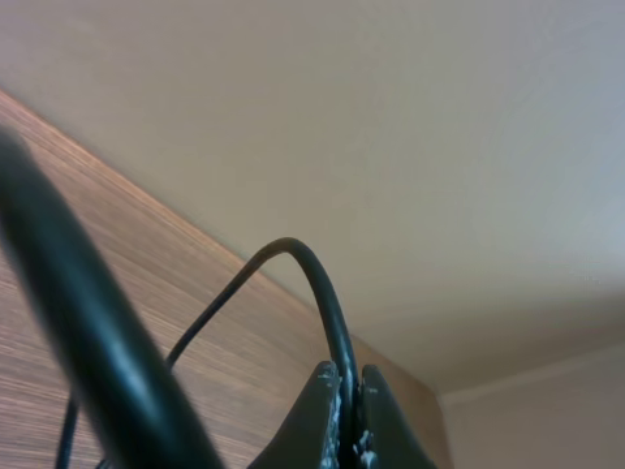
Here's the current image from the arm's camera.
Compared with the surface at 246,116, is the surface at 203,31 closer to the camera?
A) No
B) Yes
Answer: B
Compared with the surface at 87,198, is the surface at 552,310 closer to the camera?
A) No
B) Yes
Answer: A
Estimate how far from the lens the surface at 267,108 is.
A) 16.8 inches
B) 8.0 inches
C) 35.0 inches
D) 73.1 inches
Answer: A
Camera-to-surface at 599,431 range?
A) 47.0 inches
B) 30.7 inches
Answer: B
